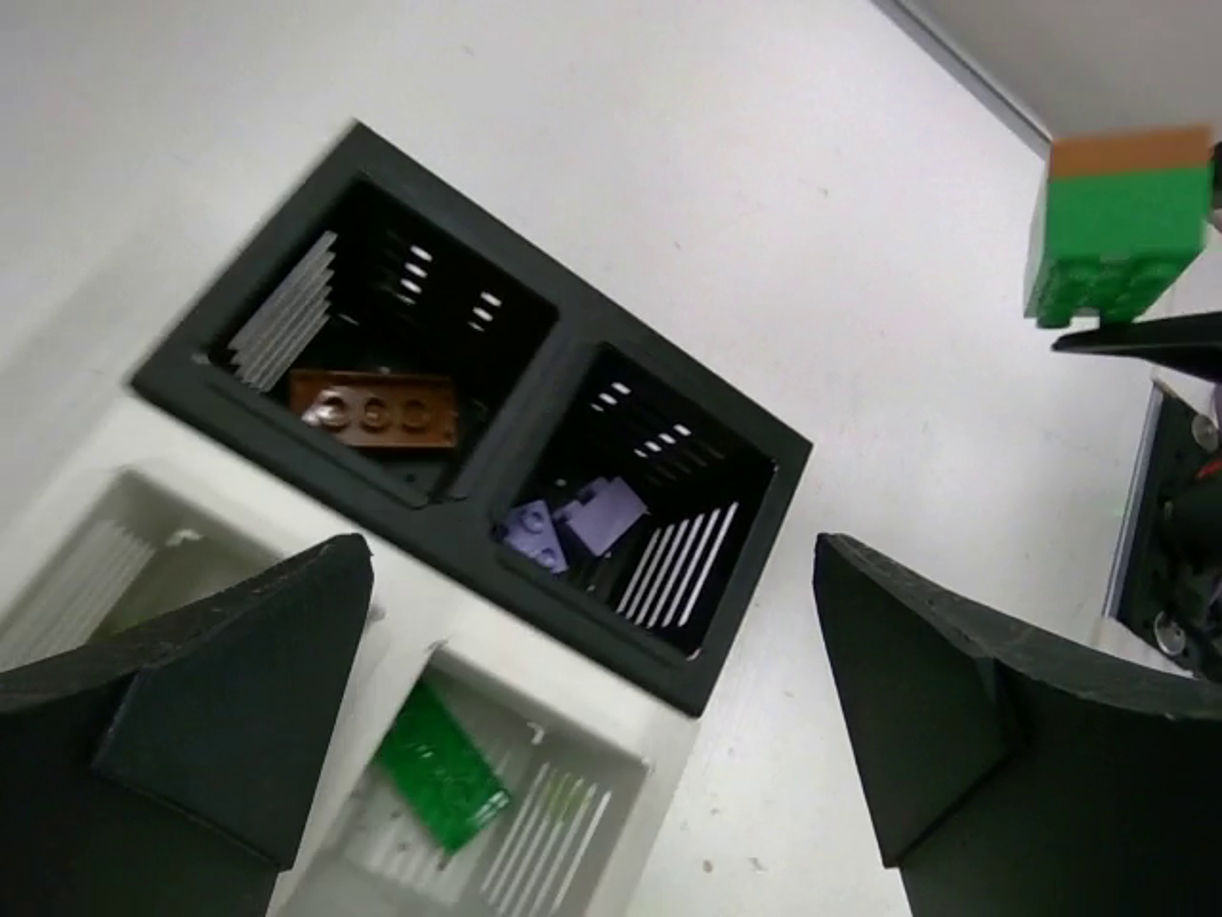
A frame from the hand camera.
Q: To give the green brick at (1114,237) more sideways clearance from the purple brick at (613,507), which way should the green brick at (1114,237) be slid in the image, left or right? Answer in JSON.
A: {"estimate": "right"}
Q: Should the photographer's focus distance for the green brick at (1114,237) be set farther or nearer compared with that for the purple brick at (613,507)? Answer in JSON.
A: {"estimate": "nearer"}
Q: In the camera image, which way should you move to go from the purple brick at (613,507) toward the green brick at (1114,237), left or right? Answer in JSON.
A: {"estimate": "right"}
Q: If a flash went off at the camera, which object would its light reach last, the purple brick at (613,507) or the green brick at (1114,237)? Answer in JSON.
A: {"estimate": "the purple brick"}
